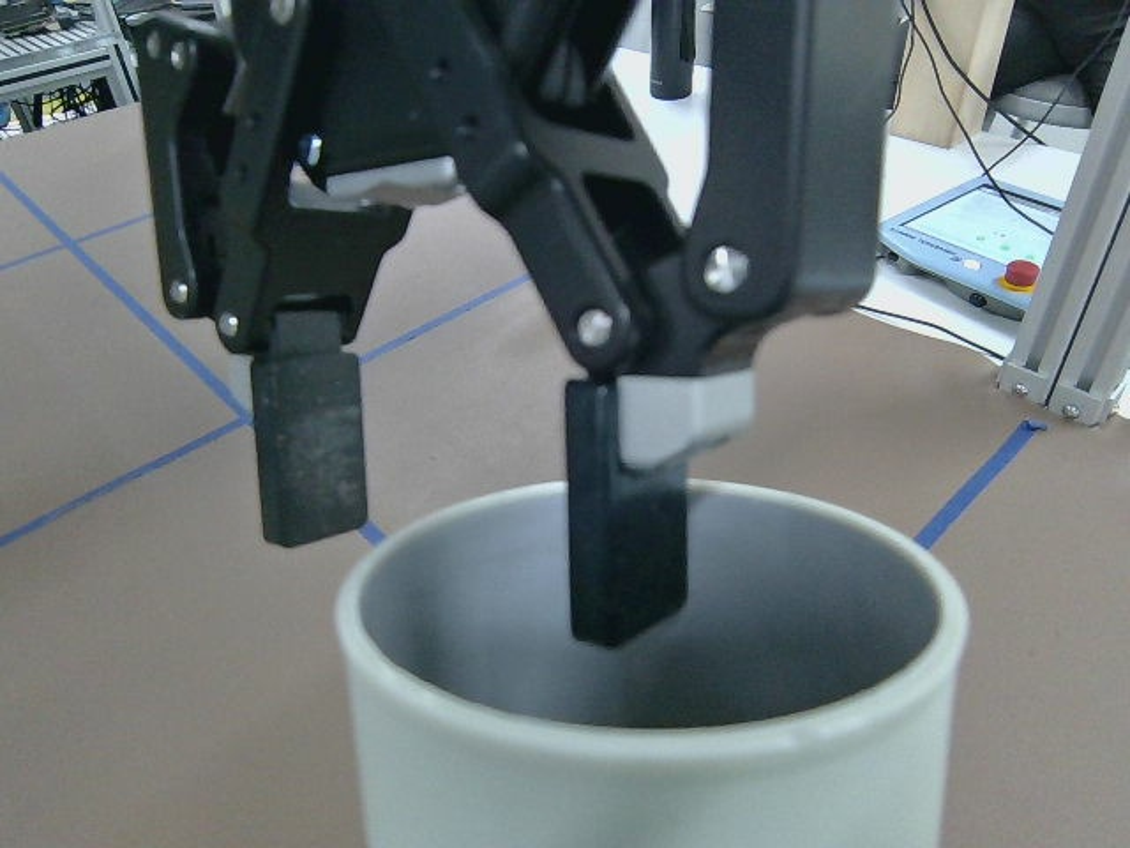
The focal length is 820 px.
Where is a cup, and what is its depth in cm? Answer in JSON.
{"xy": [532, 744], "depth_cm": 9.9}
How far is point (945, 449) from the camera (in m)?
0.518
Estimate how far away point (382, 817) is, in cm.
12.0
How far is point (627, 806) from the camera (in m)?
0.098
